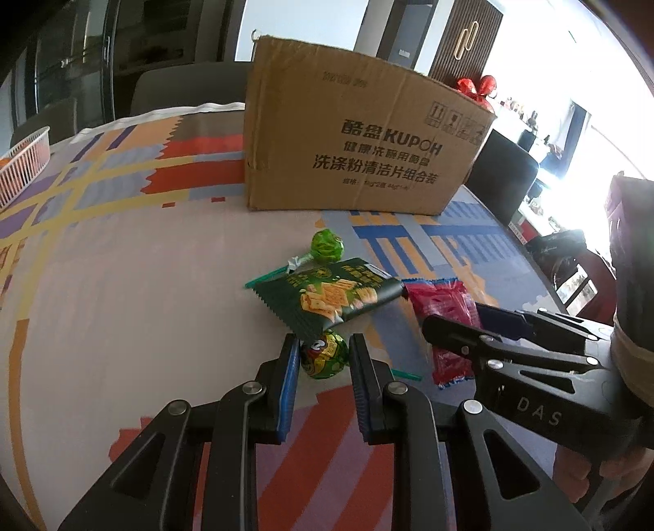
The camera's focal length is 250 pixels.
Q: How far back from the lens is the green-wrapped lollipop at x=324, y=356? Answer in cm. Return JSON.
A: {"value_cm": 10.9}
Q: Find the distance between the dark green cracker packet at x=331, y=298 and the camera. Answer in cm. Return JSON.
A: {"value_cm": 13.3}
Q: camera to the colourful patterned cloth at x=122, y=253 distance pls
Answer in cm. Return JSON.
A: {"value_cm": 15.5}
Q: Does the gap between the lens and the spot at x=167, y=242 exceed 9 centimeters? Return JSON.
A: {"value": true}
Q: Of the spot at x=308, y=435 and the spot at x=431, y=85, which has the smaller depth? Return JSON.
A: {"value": "spot at x=308, y=435"}
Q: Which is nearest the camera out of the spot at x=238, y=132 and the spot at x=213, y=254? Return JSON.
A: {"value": "spot at x=213, y=254"}
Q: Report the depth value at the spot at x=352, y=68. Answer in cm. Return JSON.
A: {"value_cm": 12.5}
